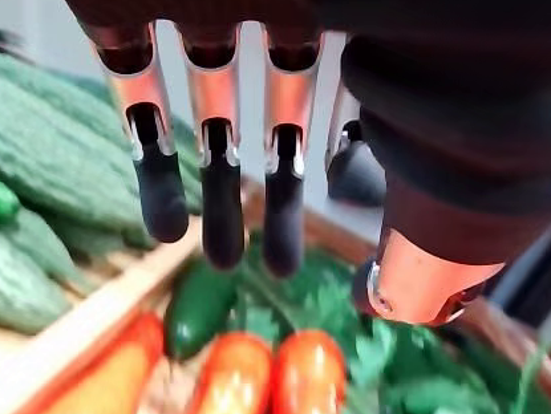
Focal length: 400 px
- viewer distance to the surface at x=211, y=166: 13.8 cm
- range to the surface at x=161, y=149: 13.3 cm
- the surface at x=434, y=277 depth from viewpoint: 9.4 cm
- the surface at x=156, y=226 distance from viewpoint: 13.4 cm
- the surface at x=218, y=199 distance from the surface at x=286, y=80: 4.3 cm
